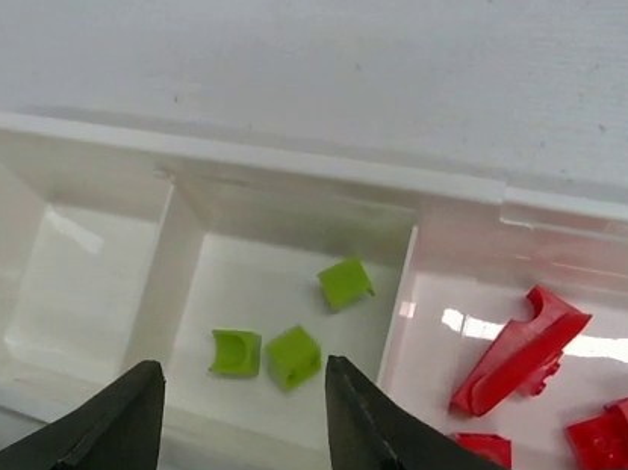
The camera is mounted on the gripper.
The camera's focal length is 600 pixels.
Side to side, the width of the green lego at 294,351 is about 2.1 centimetres.
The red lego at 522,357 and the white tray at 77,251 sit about 18.4 centimetres from each other.
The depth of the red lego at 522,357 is 17.7 centimetres.
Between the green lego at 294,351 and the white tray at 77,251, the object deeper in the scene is the white tray.
